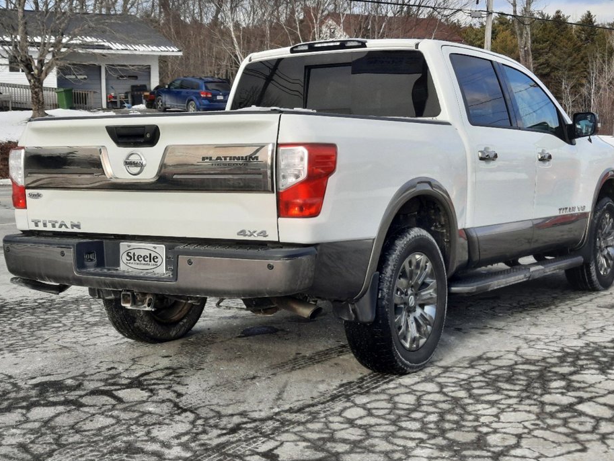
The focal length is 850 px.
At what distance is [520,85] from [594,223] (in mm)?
1531

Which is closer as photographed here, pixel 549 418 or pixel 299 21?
pixel 549 418

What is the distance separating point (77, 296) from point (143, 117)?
10.5 feet

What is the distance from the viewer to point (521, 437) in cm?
389

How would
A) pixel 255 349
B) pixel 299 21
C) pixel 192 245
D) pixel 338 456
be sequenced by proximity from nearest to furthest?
pixel 338 456, pixel 192 245, pixel 255 349, pixel 299 21

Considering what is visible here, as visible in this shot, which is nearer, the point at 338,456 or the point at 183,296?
the point at 338,456

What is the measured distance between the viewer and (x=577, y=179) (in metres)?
6.94

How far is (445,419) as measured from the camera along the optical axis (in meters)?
4.12

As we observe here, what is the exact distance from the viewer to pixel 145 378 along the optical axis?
4.83 m

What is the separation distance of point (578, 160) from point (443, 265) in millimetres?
2440

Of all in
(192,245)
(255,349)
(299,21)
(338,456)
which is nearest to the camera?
(338,456)

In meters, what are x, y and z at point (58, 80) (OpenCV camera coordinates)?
(-12.64, -7.60, 42.73)

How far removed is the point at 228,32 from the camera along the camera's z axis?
3916 centimetres

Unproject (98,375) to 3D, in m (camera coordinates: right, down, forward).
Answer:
(-1.21, 0.84, 4.89)

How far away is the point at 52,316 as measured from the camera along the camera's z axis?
21.1ft

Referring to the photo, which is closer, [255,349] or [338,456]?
[338,456]

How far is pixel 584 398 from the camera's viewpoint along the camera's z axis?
444cm

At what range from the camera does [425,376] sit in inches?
192

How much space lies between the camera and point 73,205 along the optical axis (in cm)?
475

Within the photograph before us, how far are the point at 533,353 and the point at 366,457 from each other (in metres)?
2.05

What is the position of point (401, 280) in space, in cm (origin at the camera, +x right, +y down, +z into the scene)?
(53, 28, 481)

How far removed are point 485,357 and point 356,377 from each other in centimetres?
92

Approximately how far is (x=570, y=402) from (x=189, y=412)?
6.40ft
